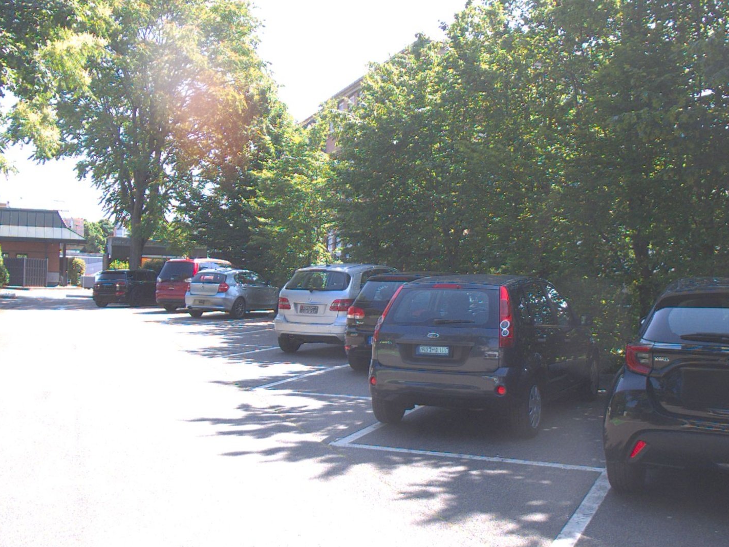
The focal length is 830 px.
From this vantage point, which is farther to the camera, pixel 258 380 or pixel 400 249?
pixel 400 249

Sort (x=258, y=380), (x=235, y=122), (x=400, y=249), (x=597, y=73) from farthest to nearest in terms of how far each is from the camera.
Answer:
(x=235, y=122) → (x=400, y=249) → (x=258, y=380) → (x=597, y=73)

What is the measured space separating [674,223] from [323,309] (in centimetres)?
626

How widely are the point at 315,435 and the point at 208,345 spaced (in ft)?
30.3

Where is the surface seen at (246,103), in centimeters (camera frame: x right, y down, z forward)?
(-516, -710, 3610)

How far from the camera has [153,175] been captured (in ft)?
125

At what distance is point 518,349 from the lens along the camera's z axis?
7502 mm

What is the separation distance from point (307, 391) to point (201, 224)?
24.8 metres

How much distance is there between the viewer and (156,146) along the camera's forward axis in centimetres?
4258

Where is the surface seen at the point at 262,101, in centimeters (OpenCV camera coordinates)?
(-446, -718, 3613)

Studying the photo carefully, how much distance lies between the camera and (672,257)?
36.1 feet

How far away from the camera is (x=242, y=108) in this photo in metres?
34.5

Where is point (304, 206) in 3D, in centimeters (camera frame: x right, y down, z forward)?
(-190, -203, 2611)

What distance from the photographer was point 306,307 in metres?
14.7

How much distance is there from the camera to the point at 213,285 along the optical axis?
965 inches

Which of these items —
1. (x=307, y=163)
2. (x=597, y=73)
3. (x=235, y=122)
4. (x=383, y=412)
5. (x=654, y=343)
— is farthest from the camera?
(x=235, y=122)

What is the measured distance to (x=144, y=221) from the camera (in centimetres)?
4105

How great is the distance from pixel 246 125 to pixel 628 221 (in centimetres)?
2678

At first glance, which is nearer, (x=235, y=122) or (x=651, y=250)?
(x=651, y=250)

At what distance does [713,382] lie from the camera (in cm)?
524

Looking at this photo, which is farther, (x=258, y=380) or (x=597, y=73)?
(x=258, y=380)

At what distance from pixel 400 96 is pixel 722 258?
27.6ft

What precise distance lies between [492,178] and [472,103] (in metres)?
2.14
